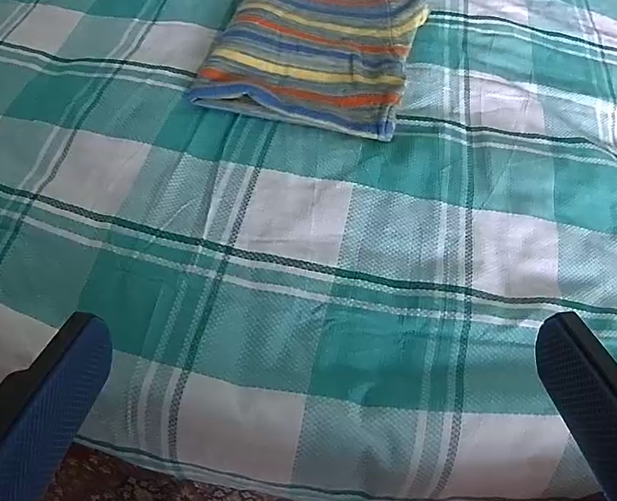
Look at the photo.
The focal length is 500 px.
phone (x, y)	Not in view.
nearer to lens (pixel [233, 278] / pixel [438, 441])	Pixel [438, 441].
camera-to-pixel [374, 386] distance	0.314 meters.
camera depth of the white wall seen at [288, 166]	White wall not visible.
